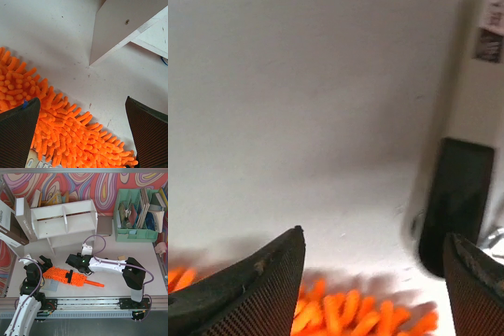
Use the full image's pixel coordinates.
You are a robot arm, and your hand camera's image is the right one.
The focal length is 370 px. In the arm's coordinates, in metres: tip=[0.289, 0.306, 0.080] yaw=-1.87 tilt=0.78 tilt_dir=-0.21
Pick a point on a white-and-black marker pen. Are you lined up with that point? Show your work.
White-and-black marker pen: at (467, 155)
Going straight down, the gripper lands at: (386, 212)
Offset right in the image ~ 0.040 m
Offset up in the image ~ 0.034 m
Image right, in the arm's axes = (cos(yaw), sin(yaw)) = (cos(-1.87), sin(-1.87)) = (-0.295, -0.956)
Image up, in the arm's axes = (-sin(yaw), cos(yaw)) = (0.956, -0.295)
Move = offset right * image right + offset up * image up = 0.040 * (-0.295, -0.956) + 0.034 * (0.956, -0.295) = (0.021, -0.048) m
Goal = tip + move = (0.289, 0.306) + (0.021, -0.048) = (0.310, 0.258) m
Distance to move = sqrt(0.021**2 + (-0.048)**2) = 0.052 m
Lined up (within 0.02 m)? 0.052 >= 0.02, so no
